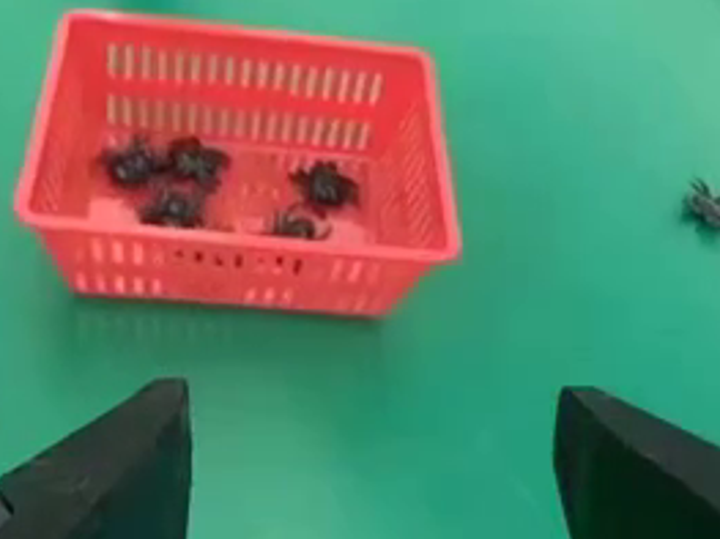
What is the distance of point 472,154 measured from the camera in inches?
17.01

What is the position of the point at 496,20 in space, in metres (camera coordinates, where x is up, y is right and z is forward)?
(0.141, 0.076, 0.506)

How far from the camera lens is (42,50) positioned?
415 mm

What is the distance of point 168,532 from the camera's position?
90mm

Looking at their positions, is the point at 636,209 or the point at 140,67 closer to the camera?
the point at 140,67

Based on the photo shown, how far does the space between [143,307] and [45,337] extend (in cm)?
3.8

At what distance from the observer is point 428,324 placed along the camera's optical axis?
36.3cm

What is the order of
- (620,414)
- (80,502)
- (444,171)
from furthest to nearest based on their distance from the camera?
(444,171) > (620,414) > (80,502)

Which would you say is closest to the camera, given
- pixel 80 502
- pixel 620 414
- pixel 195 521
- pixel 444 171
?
pixel 80 502

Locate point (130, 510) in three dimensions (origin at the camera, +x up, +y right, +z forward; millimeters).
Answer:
(-21, -20, 77)

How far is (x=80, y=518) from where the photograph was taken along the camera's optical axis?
0.067 metres

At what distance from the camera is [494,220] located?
1.336 feet

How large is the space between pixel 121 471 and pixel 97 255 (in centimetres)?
24.0

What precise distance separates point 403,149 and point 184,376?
0.133 m

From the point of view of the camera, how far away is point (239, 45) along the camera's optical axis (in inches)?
14.17

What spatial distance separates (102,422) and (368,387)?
0.825 ft

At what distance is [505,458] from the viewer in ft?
1.080

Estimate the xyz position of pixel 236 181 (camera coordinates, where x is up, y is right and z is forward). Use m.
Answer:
(0.038, -0.054, 0.382)

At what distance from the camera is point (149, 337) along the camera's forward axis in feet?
1.086

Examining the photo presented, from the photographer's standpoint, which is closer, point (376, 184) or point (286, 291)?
point (286, 291)

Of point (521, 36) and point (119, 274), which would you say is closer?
point (119, 274)

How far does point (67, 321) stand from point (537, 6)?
336mm

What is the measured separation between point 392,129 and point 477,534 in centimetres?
17.5
